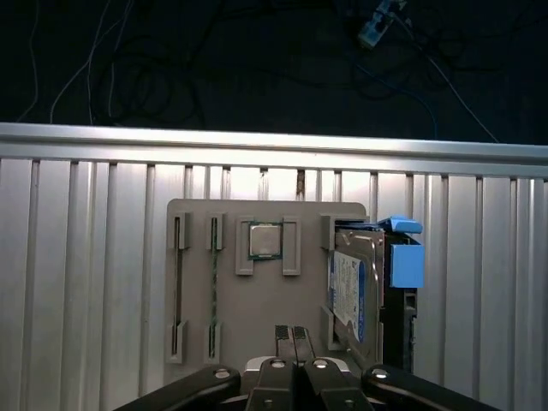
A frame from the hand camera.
Please tell me the depth of the raised bracket located at (325, 232) as seen from the camera. Spell it out. Thirty-four centimetres.
depth from camera for the disk located at (353, 292)
Spell it out. Twenty-six centimetres.
Give the depth of the grey holder located at (266, 300) relative to the camera. Spell it out. Thirty-five centimetres.
How much extra distance from the camera does the spot at (94, 317) have compared with the spot at (381, 379)? Spell it out. Twenty-four centimetres.
